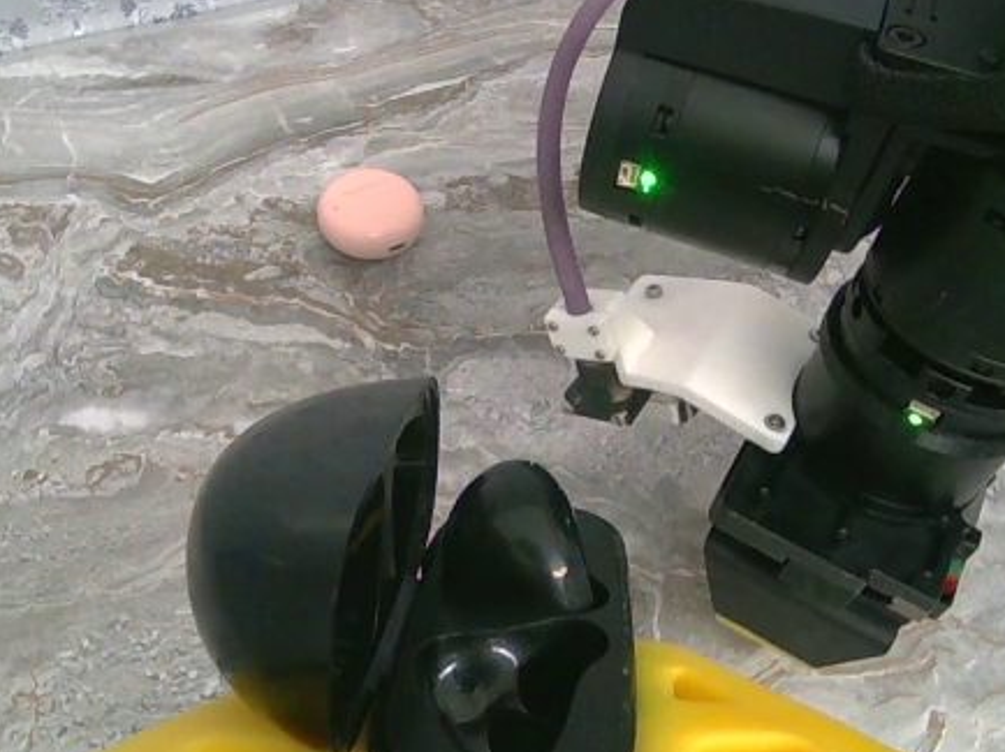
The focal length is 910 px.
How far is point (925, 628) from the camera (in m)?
0.335
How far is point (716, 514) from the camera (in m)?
0.252
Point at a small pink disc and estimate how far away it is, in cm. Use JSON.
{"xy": [369, 211], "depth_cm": 41.7}
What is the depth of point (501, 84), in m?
0.523
